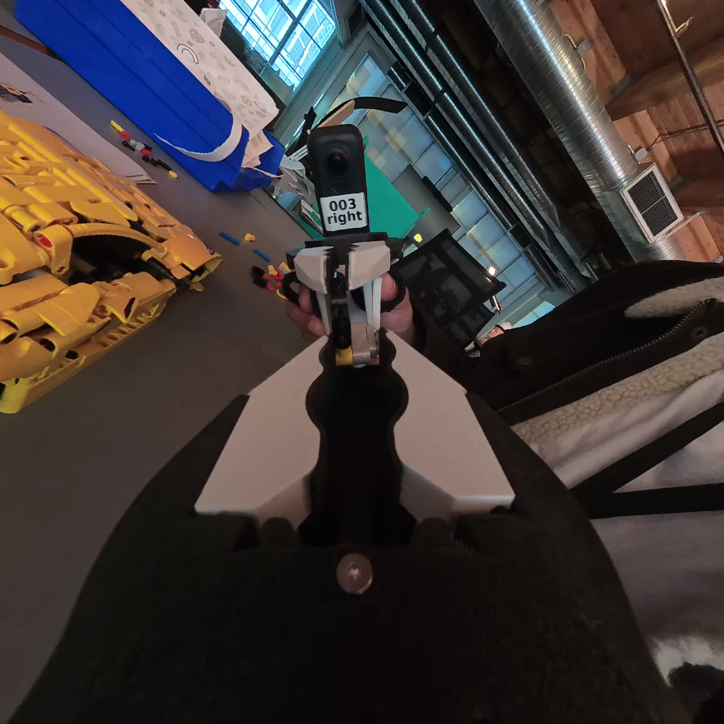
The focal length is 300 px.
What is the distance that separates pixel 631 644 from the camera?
0.045 metres

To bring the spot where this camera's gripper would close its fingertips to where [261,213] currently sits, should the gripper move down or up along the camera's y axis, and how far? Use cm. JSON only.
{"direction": "up", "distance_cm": 26.1}

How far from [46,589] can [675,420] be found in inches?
14.13

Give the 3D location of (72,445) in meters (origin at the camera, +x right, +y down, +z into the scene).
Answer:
(-0.127, 0.037, 0.133)

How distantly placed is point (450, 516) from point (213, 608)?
45mm

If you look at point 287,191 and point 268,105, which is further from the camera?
point 287,191

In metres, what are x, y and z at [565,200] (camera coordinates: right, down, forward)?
(3.222, -2.559, 4.811)

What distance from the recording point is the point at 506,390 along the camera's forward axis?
0.322 m

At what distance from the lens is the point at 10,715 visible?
0.275ft

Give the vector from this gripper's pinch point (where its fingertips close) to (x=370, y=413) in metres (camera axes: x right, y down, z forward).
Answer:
(0.008, 0.065, 0.149)

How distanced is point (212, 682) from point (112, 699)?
12 mm

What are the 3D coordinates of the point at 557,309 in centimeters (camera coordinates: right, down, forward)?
(23.4, -6.3, 36.4)

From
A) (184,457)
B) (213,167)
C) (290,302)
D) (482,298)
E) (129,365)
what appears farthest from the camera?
(482,298)

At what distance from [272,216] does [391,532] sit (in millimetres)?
610

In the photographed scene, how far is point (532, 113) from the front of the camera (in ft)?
13.757

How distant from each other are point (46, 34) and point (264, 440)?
0.617 metres

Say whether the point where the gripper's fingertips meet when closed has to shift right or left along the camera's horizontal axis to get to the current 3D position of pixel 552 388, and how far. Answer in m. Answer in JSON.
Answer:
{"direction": "right", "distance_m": 0.171}

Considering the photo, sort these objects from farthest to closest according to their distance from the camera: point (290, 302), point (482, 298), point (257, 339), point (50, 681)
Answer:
1. point (482, 298)
2. point (257, 339)
3. point (290, 302)
4. point (50, 681)

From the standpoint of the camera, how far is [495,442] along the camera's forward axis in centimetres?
7.8

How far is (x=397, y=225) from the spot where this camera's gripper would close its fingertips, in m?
1.335

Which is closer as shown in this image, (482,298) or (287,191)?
(287,191)

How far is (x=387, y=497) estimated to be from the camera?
0.229 m

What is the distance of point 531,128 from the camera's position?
435.7 centimetres

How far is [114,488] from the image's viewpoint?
5.29 inches

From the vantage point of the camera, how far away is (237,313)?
0.960ft

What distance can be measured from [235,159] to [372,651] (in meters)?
0.524

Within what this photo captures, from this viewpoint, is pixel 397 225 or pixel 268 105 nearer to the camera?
pixel 268 105
